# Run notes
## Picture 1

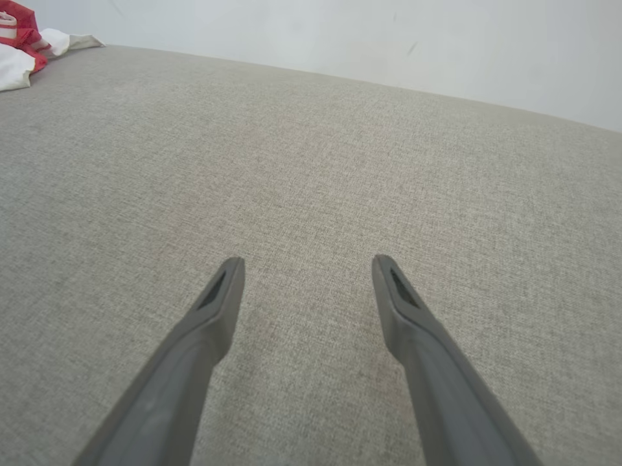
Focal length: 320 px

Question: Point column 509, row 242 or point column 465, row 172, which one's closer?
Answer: Point column 509, row 242 is closer to the camera.

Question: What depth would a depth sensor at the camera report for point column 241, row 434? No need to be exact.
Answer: 11 centimetres, roughly.

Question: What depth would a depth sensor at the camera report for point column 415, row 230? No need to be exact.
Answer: Looks like 17 centimetres.

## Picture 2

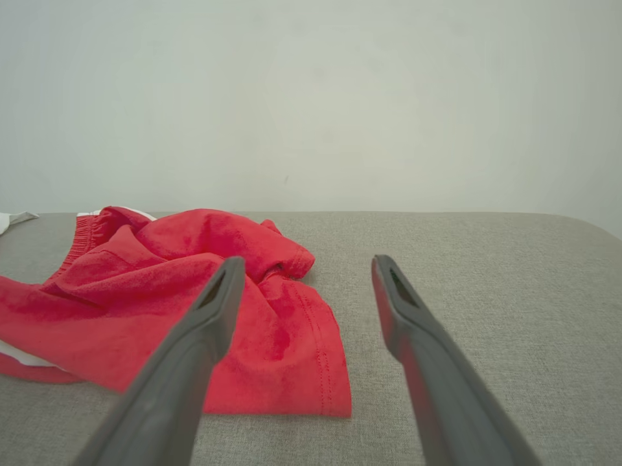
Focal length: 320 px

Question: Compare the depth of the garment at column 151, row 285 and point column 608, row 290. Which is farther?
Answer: Point column 608, row 290.

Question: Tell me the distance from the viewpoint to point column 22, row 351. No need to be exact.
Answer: 23 centimetres from the camera.

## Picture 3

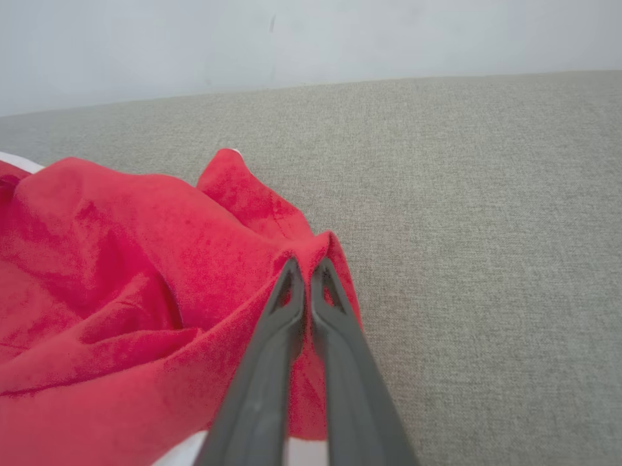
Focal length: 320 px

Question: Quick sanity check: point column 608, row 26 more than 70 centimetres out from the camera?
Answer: No

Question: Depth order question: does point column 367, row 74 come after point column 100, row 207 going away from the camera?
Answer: Yes

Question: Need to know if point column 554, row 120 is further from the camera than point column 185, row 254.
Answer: Yes

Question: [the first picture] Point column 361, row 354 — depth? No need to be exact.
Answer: Depth: 12 centimetres.

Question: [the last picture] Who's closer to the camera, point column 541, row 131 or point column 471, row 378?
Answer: Point column 471, row 378 sits closer.

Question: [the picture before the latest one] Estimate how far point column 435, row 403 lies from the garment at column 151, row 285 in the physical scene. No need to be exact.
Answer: 24 centimetres

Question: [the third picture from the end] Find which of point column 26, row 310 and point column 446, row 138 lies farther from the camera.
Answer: Point column 446, row 138 is the farther one.

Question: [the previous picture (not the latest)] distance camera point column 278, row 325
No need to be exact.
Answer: The camera is 23 centimetres from point column 278, row 325.

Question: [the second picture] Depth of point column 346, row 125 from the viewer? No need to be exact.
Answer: The depth is 63 centimetres.

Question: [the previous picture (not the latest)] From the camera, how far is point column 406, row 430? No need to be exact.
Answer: Somewhere near 19 centimetres.

